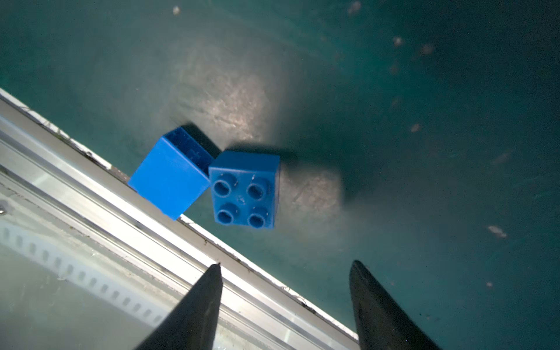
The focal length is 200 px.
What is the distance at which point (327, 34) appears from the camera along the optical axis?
0.082 m

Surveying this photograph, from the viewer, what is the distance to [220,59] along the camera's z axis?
90 mm

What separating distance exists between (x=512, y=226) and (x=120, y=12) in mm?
221

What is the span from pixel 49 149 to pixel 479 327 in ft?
1.034

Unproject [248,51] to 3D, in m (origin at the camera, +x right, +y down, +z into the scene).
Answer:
(-0.015, -0.047, 0.088)

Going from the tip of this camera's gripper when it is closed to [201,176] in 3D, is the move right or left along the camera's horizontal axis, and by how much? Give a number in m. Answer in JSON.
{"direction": "left", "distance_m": 0.038}

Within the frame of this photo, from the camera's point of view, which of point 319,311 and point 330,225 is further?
point 319,311

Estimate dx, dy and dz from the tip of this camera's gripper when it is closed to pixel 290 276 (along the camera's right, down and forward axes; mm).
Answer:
(8, 28, 52)

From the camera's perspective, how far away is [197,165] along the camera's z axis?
0.320 feet

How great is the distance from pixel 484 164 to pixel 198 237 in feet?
0.563

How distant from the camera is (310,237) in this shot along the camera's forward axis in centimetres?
12.9

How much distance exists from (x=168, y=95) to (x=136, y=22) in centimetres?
3.0

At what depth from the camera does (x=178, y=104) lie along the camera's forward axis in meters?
0.101

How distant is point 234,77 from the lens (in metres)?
0.093

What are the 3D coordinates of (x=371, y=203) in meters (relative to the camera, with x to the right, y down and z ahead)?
(0.052, 0.021, 0.113)

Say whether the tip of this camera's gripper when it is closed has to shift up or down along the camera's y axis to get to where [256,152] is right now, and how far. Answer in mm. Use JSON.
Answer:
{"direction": "up", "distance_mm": 56}

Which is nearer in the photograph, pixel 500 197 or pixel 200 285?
pixel 200 285

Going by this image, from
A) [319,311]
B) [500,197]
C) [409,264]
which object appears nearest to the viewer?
[500,197]

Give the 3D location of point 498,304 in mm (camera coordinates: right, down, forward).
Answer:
(148, 90, 134)

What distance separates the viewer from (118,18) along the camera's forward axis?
0.088 meters

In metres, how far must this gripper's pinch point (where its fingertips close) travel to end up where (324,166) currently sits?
0.056

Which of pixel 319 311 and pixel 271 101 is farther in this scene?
pixel 319 311

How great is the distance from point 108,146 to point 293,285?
5.99 inches

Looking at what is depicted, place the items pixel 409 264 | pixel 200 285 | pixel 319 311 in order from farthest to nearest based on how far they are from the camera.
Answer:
pixel 319 311 → pixel 409 264 → pixel 200 285

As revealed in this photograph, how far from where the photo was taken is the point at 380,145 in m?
0.098

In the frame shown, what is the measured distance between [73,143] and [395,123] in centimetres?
18.4

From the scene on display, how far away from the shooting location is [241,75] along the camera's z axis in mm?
92
